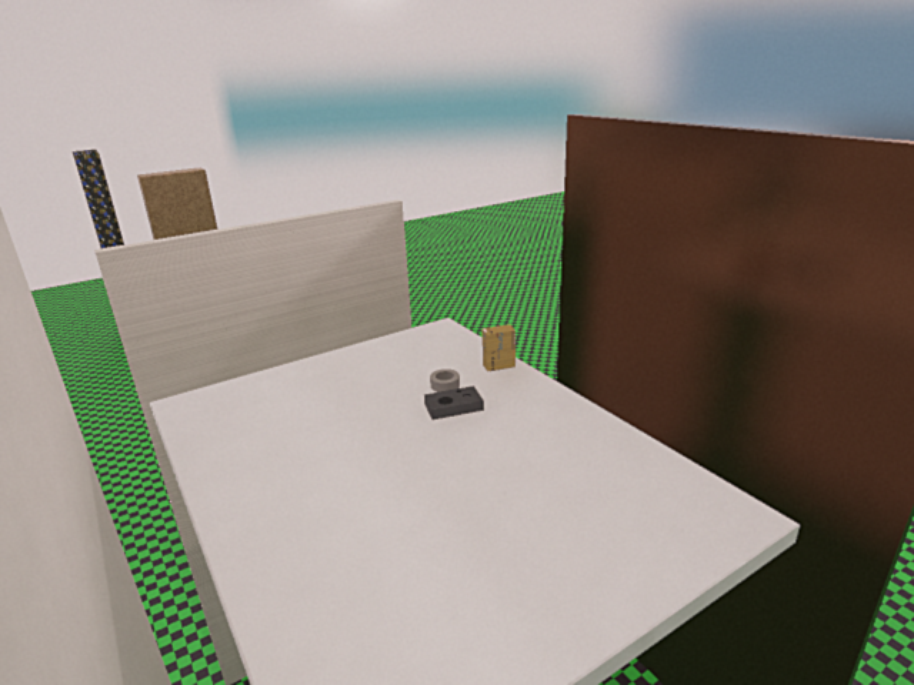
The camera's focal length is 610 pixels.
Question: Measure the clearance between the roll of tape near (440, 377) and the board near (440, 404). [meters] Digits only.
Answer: 0.023

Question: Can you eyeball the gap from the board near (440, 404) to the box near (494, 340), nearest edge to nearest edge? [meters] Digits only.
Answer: 0.083

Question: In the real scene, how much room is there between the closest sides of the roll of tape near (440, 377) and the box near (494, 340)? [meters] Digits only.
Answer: 0.060

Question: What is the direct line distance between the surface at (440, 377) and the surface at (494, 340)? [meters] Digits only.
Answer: 0.113

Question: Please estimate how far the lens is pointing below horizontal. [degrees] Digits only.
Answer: 25

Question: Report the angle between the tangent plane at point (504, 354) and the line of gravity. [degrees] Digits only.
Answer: 0

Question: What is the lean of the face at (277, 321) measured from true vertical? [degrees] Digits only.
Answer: 0

